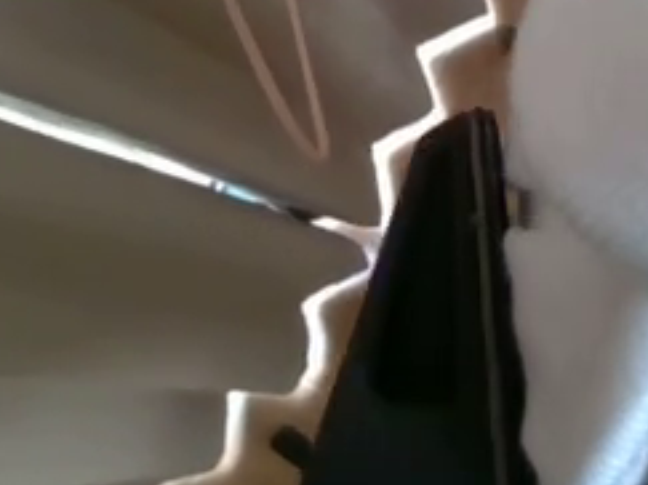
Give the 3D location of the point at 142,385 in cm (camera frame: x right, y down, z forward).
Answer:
(-21.0, 16.8, 108.6)

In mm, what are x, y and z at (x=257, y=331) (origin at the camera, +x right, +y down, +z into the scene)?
(-87, 122, 1237)

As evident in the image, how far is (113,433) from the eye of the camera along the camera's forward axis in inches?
42.94

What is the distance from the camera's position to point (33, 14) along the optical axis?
2.349 ft

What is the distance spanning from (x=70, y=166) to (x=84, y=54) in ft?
0.378

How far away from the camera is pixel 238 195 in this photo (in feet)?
3.527

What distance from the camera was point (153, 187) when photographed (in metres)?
0.938

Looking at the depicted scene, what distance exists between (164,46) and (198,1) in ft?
0.182

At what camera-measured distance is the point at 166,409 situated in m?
1.150

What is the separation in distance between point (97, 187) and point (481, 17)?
0.696m

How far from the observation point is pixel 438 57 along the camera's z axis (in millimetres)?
1275

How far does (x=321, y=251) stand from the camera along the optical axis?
1.275 metres

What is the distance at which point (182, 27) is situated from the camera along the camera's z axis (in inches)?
33.53

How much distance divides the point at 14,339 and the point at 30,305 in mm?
39

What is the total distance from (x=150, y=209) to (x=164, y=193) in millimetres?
22

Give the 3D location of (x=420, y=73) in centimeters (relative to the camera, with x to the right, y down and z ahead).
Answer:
(14.4, -25.0, 125.7)

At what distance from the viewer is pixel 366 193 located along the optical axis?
1.315 m
